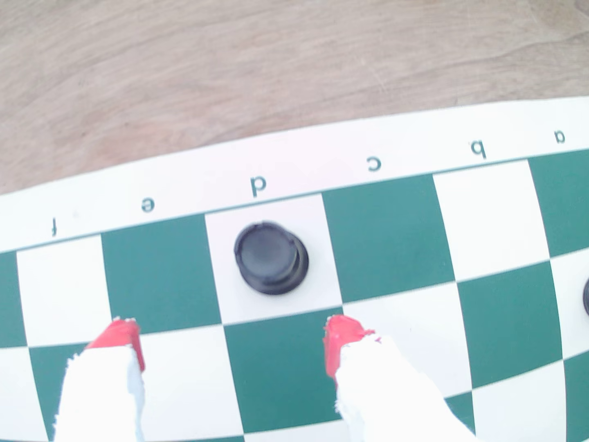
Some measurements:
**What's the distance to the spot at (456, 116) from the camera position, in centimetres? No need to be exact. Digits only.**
16

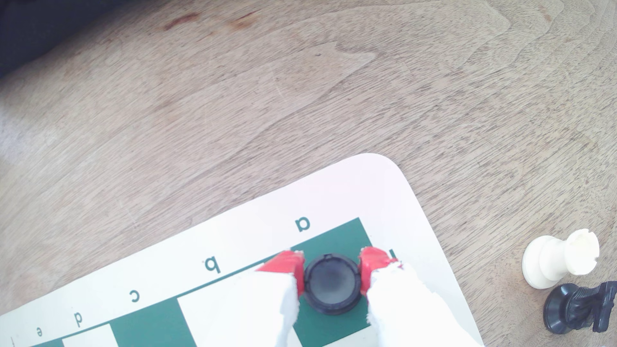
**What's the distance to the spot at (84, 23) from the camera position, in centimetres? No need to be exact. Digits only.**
17

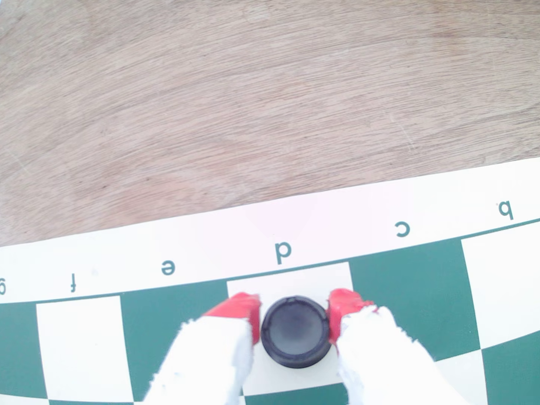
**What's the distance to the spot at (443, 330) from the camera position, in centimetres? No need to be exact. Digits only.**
13

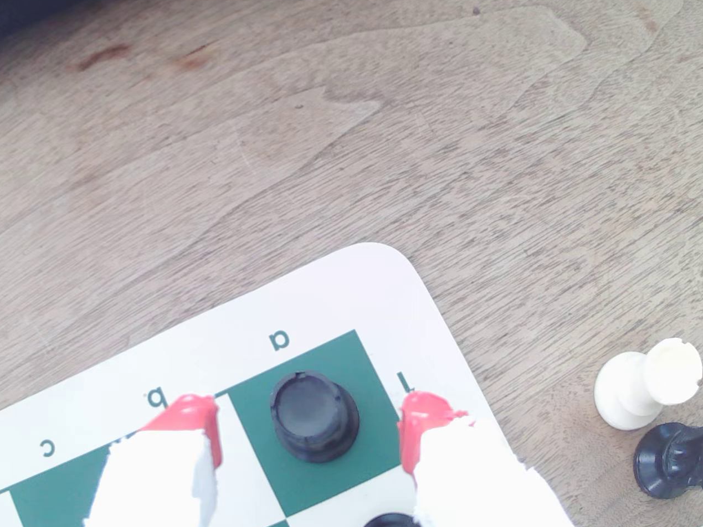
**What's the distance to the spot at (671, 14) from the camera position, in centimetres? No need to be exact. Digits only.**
22

